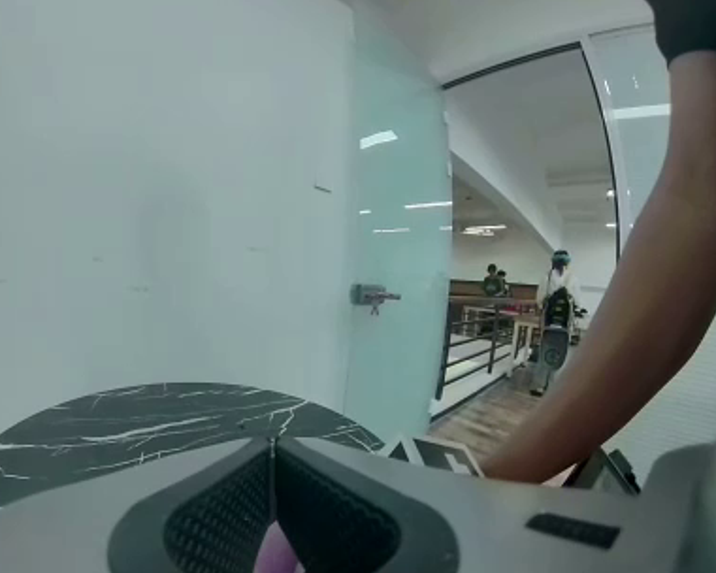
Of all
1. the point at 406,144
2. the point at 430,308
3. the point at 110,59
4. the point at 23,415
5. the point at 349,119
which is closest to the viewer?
the point at 23,415

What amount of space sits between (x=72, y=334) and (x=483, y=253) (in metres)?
5.506

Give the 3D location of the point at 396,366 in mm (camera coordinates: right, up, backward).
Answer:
(201, -395, -1424)

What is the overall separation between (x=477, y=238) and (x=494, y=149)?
2.766 m

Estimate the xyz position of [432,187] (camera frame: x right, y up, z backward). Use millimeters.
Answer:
(418, 534, -1570)

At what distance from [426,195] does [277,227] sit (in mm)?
920

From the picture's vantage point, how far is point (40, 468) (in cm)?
21.6

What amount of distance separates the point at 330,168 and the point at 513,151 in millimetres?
2326

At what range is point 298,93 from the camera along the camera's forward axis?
96.1 cm

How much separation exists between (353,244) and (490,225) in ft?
14.238

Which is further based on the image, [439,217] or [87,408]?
[439,217]

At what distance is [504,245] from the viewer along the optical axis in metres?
4.938

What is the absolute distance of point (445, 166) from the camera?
1673 mm

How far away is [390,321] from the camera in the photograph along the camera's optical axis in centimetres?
136.3

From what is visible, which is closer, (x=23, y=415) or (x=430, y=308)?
(x=23, y=415)

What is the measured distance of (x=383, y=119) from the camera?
1282 millimetres

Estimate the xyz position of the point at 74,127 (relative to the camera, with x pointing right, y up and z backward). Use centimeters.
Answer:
(-71.3, 45.9, -46.0)

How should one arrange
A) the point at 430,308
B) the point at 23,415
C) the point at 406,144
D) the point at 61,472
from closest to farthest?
the point at 61,472 → the point at 23,415 → the point at 406,144 → the point at 430,308

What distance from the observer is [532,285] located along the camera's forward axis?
472.1 centimetres

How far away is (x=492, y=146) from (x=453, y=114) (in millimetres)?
694

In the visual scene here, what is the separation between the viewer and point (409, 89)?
1.431m

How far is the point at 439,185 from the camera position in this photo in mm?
1623

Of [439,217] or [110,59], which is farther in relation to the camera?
[439,217]
